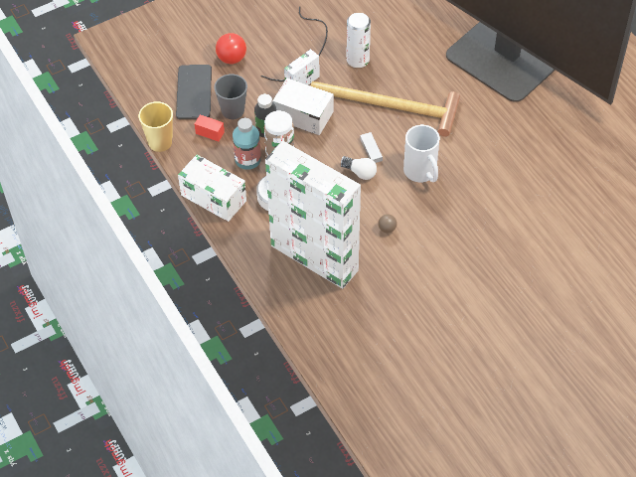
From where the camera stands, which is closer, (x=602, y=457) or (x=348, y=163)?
(x=602, y=457)

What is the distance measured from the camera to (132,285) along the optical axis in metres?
2.352

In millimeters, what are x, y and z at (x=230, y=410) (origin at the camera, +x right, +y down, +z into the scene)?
(-132, 260, 2088)

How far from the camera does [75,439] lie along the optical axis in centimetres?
358.7

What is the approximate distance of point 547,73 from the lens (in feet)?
10.362

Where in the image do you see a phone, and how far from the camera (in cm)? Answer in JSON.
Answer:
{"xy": [194, 91], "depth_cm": 313.9}

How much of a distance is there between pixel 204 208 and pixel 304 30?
0.554 m

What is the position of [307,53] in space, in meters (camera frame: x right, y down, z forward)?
(-0.023, -0.417, 3.116)

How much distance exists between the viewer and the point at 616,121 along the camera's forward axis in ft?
10.134

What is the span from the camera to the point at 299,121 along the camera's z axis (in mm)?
3067

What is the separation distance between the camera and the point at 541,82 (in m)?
3.151

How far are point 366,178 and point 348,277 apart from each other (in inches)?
10.12

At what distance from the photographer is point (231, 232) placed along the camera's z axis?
9.614 feet

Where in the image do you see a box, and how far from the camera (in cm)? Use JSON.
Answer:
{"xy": [313, 214], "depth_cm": 269.9}

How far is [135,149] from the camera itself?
4124 mm

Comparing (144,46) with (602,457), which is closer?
(602,457)

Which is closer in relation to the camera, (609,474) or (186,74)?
(609,474)

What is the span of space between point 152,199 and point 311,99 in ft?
3.584

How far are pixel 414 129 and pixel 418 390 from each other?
1.904ft
